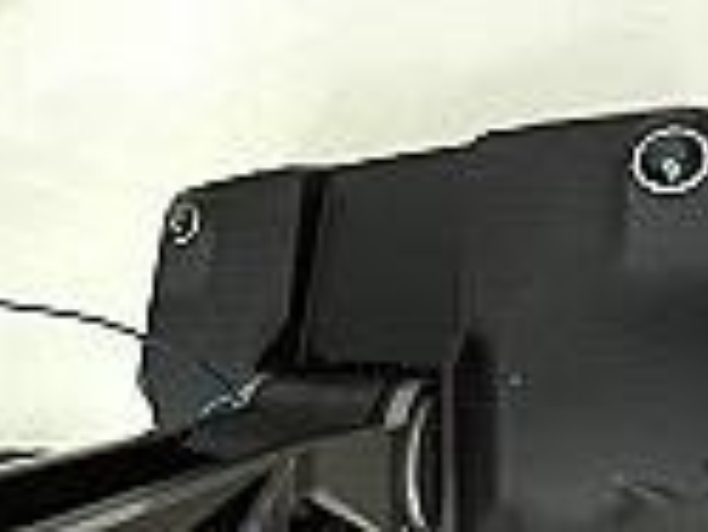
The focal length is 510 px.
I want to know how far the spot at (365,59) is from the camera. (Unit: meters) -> about 0.882 meters
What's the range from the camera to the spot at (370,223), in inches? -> about 22.5 inches
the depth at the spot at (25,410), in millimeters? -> about 1217 millimeters
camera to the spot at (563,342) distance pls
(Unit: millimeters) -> about 408 millimeters
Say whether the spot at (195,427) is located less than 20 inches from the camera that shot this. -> yes
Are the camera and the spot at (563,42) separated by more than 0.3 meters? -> yes
